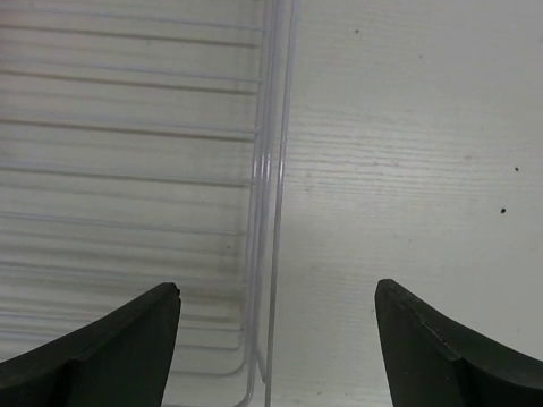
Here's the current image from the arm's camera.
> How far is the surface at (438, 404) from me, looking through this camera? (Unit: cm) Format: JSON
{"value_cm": 8.4}
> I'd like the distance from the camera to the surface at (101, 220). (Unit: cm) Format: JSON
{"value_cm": 29.5}
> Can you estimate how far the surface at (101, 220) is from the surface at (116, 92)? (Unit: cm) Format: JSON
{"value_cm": 8.3}
